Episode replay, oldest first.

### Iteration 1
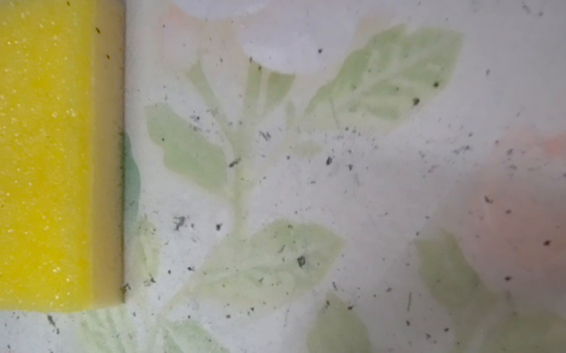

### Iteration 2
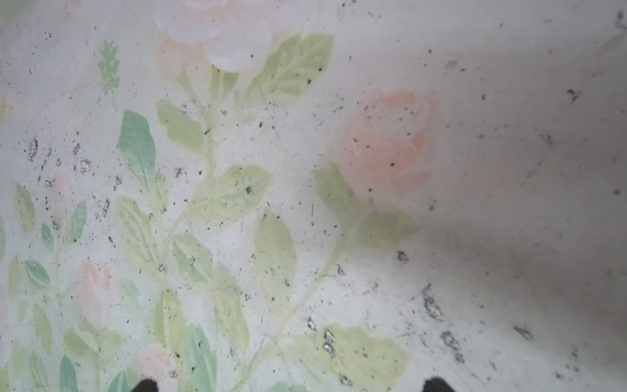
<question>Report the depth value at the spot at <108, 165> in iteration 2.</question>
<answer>234 mm from the camera.</answer>

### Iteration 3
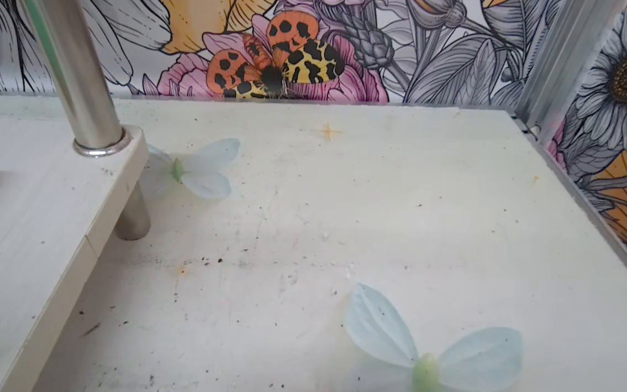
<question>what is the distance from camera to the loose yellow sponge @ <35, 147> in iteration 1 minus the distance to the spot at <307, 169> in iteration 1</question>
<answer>24 mm.</answer>
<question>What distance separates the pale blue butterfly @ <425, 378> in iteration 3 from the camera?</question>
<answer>Depth: 196 mm.</answer>
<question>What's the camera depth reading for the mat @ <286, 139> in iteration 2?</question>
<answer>It's roughly 181 mm from the lens.</answer>
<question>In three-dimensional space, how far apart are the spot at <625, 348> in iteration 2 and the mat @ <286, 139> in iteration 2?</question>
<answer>It comes to 154 mm.</answer>
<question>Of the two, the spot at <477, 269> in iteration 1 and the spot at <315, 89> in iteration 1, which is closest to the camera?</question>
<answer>the spot at <477, 269> in iteration 1</answer>
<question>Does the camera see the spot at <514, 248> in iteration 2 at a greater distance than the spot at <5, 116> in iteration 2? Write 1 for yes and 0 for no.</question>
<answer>0</answer>
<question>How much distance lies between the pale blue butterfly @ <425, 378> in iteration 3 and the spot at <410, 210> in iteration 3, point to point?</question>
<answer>That's roughly 132 mm.</answer>
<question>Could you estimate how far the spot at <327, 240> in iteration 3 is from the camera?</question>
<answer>267 mm, roughly.</answer>
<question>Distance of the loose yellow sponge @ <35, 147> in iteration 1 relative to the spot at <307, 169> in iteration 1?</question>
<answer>About 103 mm, straight-line.</answer>
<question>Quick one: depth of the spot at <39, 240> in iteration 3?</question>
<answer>I'd estimate 162 mm.</answer>
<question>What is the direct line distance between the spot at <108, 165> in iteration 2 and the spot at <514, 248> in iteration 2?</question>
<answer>About 243 mm apart.</answer>
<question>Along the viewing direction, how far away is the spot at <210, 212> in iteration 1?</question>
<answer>About 165 mm from the camera.</answer>
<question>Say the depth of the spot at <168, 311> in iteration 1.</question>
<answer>Approximately 166 mm.</answer>
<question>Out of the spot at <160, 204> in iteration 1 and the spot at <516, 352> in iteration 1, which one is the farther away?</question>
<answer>Probably the spot at <160, 204> in iteration 1.</answer>
